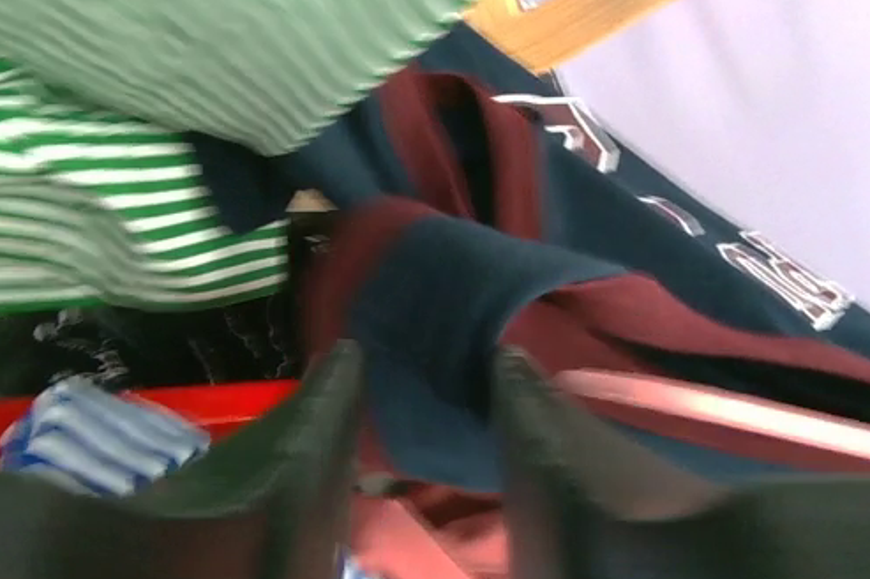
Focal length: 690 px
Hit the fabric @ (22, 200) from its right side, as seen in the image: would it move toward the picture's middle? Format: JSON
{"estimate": "no"}
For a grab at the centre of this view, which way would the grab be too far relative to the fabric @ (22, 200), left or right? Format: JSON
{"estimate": "right"}
